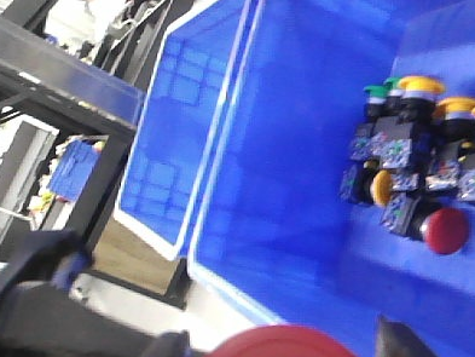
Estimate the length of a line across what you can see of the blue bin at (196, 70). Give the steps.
Real size ≈ 32.1 cm
Edge pixels: (147, 243), (216, 1)
Size in pixels = √((216 − 147)² + (243 − 1)²) = 252 px
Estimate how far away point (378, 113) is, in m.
0.590
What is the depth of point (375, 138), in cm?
57.6
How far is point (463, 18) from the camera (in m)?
0.551
